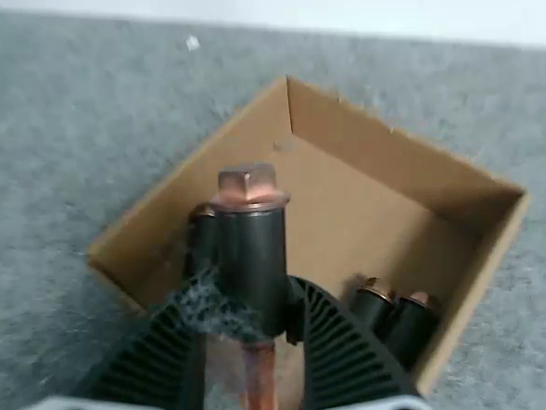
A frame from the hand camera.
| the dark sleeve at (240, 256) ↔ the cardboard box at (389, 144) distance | 6 inches |
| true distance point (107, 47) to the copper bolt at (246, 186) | 12 inches |
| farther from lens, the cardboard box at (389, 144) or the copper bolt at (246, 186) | the cardboard box |
